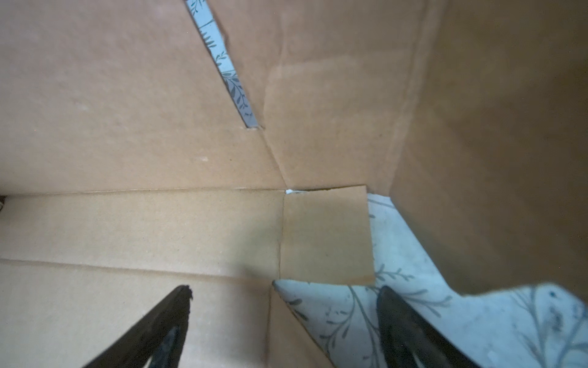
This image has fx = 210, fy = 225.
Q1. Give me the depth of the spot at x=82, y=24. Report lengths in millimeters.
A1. approx. 62mm

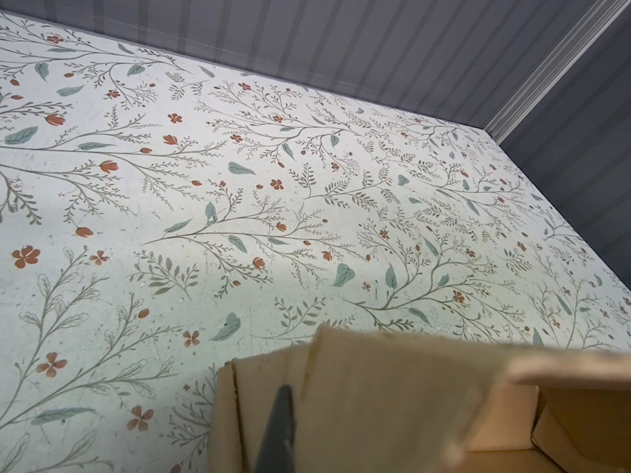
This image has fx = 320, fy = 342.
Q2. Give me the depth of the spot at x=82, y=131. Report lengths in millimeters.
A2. approx. 300mm

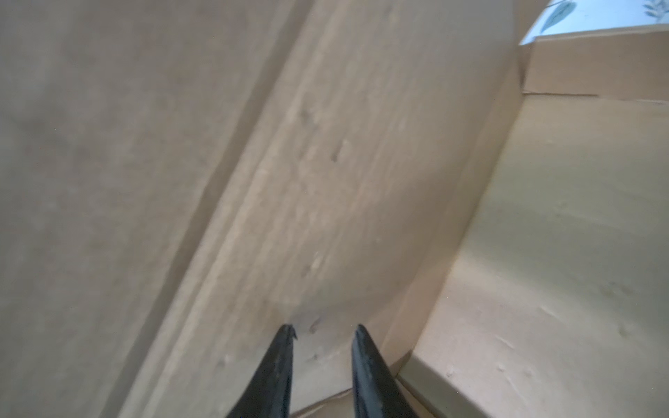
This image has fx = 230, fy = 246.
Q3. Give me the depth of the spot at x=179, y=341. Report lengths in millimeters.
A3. approx. 79mm

